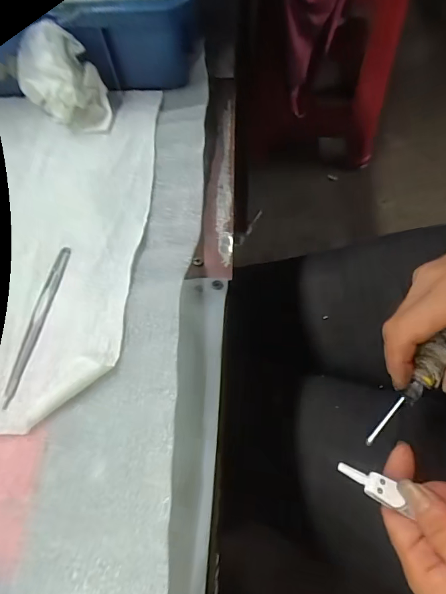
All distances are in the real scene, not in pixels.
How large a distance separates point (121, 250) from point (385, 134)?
124.3 cm

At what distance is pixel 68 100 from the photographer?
30.4 cm

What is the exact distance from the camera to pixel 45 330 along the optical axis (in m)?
0.247

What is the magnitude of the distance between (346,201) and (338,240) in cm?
13.1

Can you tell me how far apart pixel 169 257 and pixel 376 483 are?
197 millimetres

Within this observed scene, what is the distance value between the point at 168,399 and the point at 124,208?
6.09 inches

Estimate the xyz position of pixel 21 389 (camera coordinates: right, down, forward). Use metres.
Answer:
(-0.120, 0.055, 0.231)

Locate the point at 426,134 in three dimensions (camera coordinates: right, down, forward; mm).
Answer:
(712, -571, 1353)

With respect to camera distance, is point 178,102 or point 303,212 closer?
point 178,102

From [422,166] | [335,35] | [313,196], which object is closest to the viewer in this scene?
[335,35]

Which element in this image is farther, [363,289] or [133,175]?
[363,289]

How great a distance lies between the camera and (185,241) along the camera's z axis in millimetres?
262

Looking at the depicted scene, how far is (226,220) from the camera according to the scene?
27.9cm

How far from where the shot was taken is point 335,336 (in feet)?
1.205

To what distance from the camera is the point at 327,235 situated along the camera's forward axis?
1.254 m

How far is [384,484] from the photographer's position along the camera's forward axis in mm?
245

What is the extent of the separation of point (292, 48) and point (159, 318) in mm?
936

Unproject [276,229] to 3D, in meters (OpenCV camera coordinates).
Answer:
(0.168, -0.214, 1.215)

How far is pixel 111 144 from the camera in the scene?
1.032ft

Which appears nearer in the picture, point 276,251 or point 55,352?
point 55,352

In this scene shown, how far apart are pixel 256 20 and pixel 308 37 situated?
0.636 ft

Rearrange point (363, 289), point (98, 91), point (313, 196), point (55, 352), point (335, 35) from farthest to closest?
1. point (313, 196)
2. point (335, 35)
3. point (363, 289)
4. point (98, 91)
5. point (55, 352)

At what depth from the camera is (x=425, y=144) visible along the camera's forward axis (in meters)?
1.384
